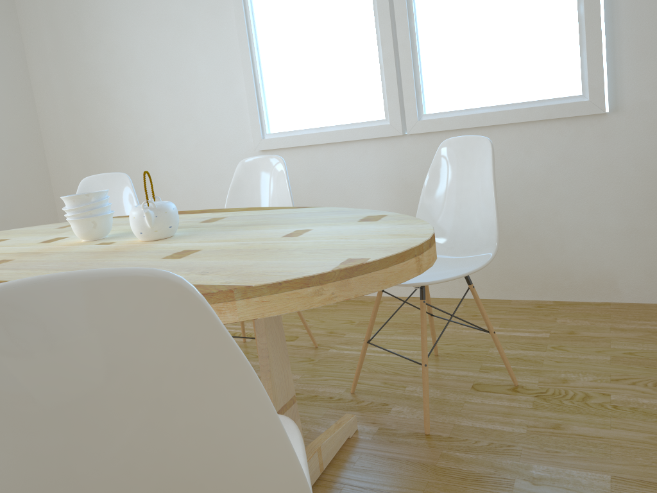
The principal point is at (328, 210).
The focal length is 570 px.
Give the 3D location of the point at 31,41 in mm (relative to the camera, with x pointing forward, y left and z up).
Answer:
(4082, 2138, 1216)

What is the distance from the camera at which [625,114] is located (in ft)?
8.33

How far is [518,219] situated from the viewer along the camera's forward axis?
2829 millimetres

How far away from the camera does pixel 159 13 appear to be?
354 cm

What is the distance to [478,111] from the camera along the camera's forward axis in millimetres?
2783

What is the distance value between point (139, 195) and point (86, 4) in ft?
4.30

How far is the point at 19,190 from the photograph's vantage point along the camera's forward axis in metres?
4.05

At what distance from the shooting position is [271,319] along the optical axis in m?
1.53

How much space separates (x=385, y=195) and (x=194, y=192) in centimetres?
132

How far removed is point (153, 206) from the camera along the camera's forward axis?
5.56 ft

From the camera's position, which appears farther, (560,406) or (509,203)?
(509,203)

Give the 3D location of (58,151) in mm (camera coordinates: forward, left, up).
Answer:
(4177, 1985, 437)

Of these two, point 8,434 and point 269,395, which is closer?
point 8,434

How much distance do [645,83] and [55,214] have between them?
155 inches

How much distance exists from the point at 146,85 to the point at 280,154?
1.07 metres

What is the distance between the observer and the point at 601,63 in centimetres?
250

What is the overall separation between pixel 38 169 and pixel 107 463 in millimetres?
4069

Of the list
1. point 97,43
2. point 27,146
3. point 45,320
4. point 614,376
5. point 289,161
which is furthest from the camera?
point 27,146

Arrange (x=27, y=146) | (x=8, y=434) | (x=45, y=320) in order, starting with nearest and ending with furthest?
(x=45, y=320) → (x=8, y=434) → (x=27, y=146)

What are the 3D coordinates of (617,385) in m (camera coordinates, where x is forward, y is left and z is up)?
(1.96, -1.00, -0.60)

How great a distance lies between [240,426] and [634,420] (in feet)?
5.08

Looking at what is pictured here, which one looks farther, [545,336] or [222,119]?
[222,119]

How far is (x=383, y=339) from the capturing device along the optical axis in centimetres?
262
